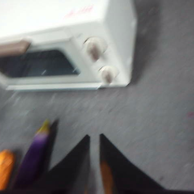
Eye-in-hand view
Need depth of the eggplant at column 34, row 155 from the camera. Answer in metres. 0.378 metres
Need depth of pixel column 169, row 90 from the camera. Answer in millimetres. 381 millimetres
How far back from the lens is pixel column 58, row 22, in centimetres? 28.1 centimetres
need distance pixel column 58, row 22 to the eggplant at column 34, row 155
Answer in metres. 0.265 metres
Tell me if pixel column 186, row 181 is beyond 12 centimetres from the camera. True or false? true
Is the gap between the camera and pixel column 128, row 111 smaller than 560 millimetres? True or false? true
